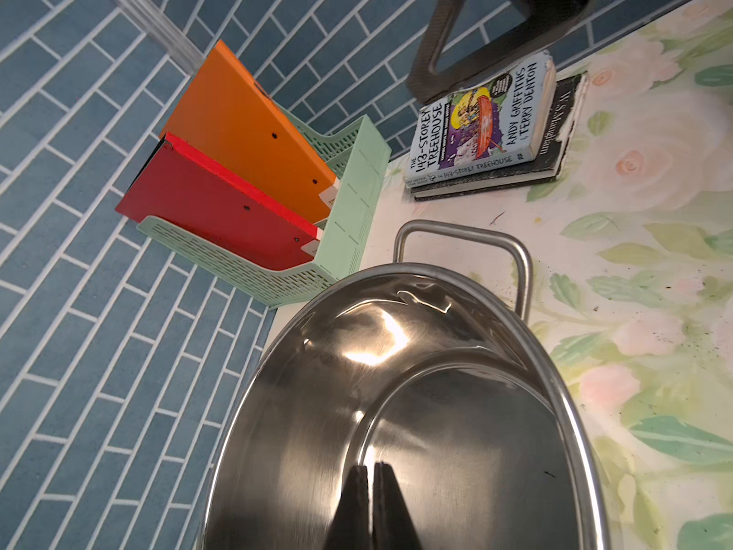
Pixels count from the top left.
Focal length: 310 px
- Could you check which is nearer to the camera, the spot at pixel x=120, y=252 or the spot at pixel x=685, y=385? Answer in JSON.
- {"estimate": "spot at pixel x=685, y=385"}
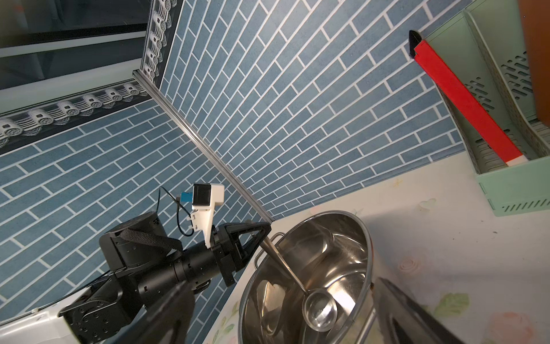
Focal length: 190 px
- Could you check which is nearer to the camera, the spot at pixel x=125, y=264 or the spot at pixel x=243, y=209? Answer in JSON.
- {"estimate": "spot at pixel x=125, y=264"}
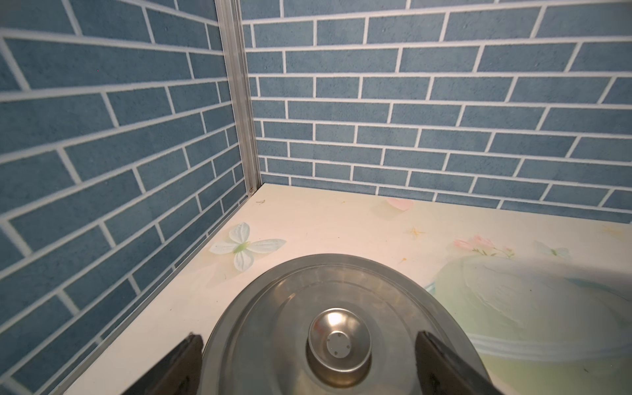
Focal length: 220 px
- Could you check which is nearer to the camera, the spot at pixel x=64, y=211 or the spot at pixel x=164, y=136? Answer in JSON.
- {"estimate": "spot at pixel x=64, y=211"}
